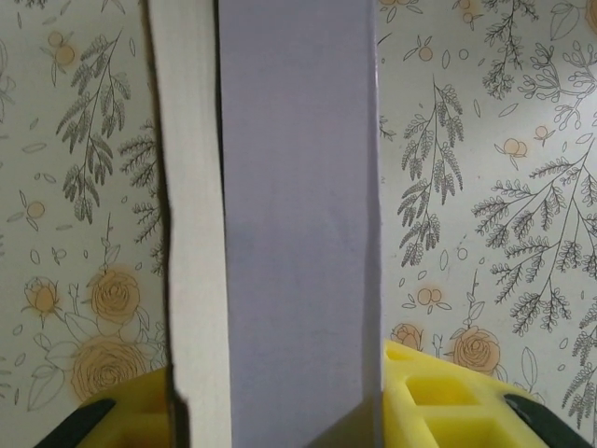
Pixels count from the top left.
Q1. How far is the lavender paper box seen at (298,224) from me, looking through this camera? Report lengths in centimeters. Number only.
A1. 5.8

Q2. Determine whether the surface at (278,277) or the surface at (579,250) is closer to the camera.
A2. surface at (278,277)

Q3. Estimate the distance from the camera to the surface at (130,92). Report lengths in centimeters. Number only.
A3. 20.5

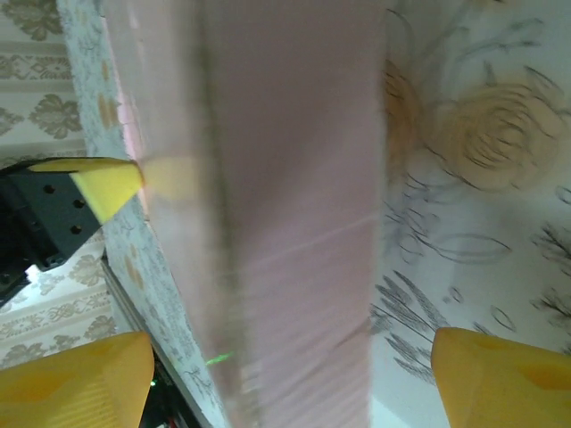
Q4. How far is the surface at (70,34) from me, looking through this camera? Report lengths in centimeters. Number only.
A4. 41.7

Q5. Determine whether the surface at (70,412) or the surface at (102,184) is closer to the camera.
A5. surface at (70,412)

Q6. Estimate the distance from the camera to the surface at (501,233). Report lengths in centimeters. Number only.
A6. 8.9

